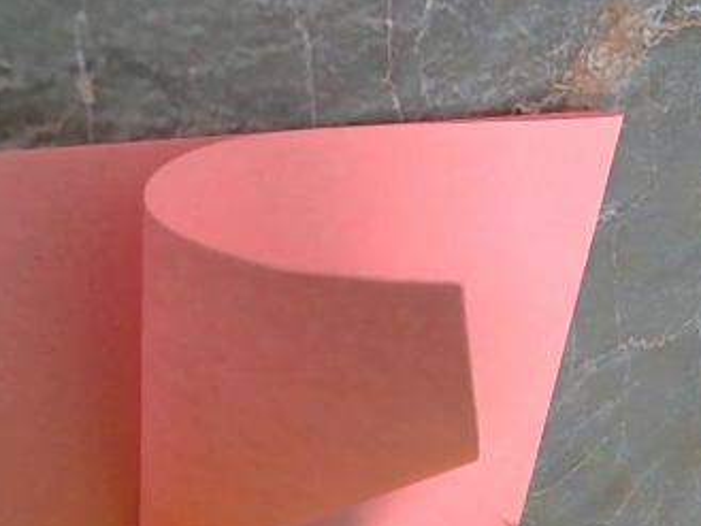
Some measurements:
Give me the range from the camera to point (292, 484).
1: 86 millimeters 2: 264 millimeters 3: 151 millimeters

1

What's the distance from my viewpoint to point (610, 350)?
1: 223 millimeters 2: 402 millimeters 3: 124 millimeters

3

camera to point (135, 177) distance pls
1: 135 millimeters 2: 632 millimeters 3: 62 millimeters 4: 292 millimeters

3

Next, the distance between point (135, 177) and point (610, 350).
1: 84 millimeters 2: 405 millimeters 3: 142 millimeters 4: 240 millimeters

1

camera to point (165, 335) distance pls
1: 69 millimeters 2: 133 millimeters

1

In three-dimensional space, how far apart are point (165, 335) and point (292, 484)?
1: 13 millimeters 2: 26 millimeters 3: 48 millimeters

2

